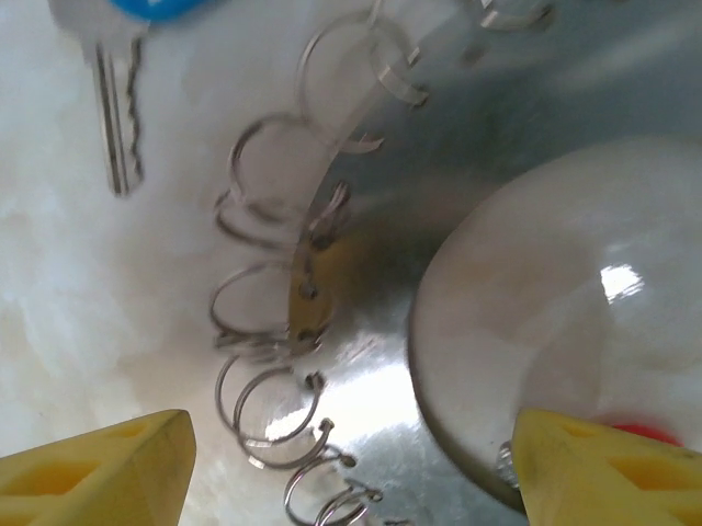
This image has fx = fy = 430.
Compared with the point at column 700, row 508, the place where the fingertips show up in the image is higher.
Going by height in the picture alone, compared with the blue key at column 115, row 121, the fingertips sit lower.
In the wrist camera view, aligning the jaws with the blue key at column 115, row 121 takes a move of 5 centimeters to the left and 6 centimeters up.
